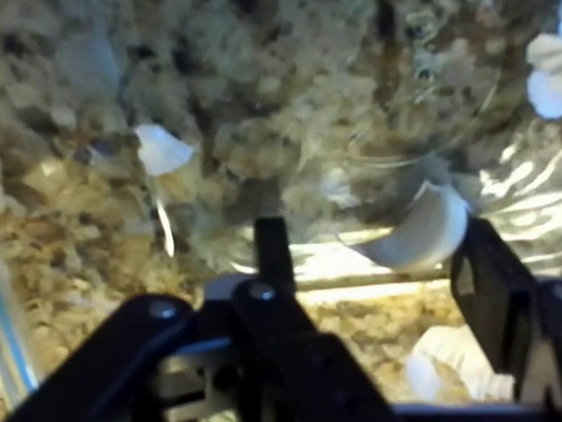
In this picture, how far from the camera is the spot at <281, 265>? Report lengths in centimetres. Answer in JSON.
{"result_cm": 13.9}
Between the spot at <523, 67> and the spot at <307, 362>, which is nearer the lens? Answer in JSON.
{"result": "spot at <307, 362>"}
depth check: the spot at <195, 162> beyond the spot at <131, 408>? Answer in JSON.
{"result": true}
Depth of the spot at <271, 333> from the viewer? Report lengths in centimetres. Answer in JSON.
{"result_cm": 10.8}
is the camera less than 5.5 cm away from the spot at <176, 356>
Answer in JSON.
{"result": false}
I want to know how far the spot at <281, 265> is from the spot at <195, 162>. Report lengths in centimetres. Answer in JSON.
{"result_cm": 4.3}
